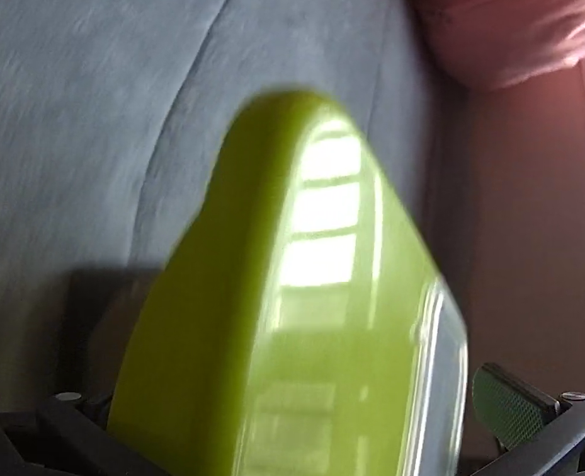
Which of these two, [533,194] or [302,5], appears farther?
[533,194]

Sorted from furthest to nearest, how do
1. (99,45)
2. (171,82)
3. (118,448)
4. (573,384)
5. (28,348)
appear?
(573,384) > (171,82) > (99,45) > (28,348) > (118,448)

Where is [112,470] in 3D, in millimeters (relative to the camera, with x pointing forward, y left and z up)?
(69, 31, -39)

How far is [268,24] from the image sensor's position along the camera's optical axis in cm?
37.2

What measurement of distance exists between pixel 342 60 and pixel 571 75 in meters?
0.615

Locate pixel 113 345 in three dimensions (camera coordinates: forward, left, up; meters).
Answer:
(0.236, 0.096, -0.056)

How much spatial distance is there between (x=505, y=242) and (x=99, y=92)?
0.746 m

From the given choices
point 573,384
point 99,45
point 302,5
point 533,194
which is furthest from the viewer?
point 533,194

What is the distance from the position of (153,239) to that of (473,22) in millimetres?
680

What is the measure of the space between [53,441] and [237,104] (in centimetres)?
29.1

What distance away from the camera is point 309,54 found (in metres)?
0.437

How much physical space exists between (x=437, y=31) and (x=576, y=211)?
1.344 feet

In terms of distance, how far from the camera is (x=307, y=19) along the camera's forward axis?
1.423 feet

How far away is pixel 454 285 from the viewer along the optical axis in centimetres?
77.4

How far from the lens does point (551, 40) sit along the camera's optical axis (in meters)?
0.635

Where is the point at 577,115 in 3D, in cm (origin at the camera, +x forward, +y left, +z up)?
(78.8, -55.3, 24.7)

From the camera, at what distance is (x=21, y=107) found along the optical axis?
0.598ft

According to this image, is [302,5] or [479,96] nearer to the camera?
[302,5]

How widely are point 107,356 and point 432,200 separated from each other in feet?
2.218

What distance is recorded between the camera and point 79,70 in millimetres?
210

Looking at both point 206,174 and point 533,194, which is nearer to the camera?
point 206,174

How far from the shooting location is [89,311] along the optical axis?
0.222m

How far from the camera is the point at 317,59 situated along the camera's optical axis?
451mm
